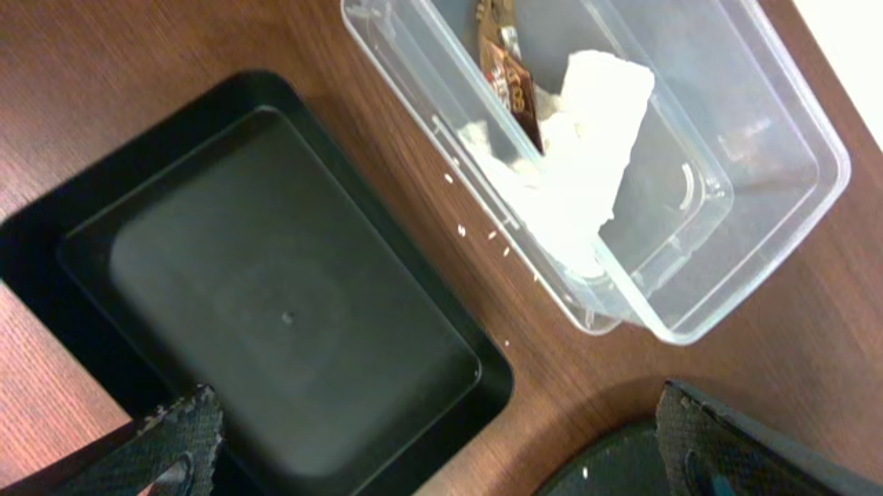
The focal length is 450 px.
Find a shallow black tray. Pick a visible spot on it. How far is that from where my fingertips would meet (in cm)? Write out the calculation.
Where the fingertips would meet: pixel (438, 407), depth ≈ 9.5 cm
Shallow black tray: pixel (215, 266), depth ≈ 29.8 cm
Ahead = object depth - fingertip depth = 29.8 - 9.5 = 20.3 cm
Right of the fingertips ≈ -15.0 cm
Down from the fingertips ≈ -2.2 cm
Straight-line distance = sqrt(ahead^2 + right^2 + down^2) = sqrt(20.3^2 + (-15.0)^2 + (-2.2)^2) = 25.3 cm
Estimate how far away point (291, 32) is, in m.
0.32
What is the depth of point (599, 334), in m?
0.36
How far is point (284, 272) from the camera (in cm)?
30.8
